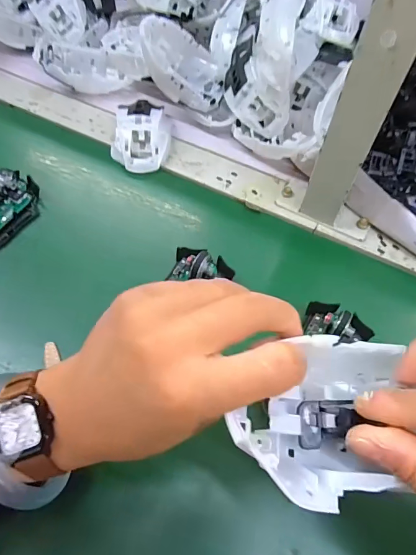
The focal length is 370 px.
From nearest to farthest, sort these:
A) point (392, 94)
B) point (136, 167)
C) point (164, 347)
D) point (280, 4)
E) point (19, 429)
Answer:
point (164, 347) → point (19, 429) → point (392, 94) → point (280, 4) → point (136, 167)

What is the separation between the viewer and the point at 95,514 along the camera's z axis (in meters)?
0.24

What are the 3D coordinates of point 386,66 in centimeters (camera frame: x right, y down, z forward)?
(12.0, -14.2, 25.0)

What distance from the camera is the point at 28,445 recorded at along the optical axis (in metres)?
0.16

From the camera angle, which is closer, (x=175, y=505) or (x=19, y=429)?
(x=19, y=429)

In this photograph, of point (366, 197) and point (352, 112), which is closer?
point (352, 112)

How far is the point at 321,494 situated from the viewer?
143 millimetres

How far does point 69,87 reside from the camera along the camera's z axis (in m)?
0.47

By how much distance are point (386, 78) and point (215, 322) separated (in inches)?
8.80

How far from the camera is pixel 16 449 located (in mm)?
161

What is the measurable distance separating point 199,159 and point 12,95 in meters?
0.26

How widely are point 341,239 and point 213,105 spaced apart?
21.7 centimetres

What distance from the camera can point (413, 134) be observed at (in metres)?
0.39

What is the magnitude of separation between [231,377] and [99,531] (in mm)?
183

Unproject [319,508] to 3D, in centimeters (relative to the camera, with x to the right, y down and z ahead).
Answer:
(4.2, 8.7, 13.9)

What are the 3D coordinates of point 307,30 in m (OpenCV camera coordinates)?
(0.111, -0.276, 0.416)

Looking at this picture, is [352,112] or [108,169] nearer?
[352,112]

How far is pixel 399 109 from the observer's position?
39.5 cm

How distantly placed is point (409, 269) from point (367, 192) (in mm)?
85

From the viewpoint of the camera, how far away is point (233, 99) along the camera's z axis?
0.42 meters

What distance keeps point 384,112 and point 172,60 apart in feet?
0.83

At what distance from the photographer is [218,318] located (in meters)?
0.15

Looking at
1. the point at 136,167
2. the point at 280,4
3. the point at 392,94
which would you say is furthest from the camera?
the point at 136,167
